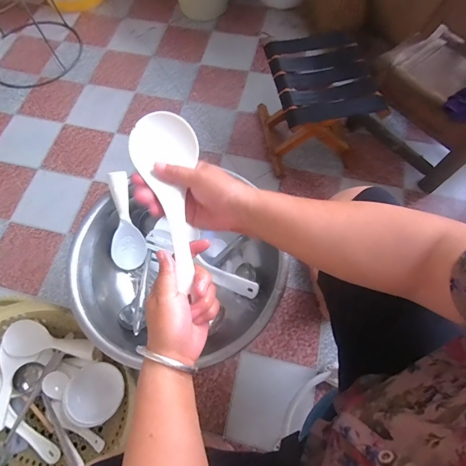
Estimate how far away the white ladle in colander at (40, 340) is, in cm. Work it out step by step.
Edge pixels: (1, 343), (94, 346)
True size ≈ 18.2 cm
Size in the image = √((94 - 1)² + (346 - 343)²) = 93 px
Focal length ≈ 310 px
Depth = focal length · true size / size in the image = 310 · 18.2 / 93 = 60.7 cm
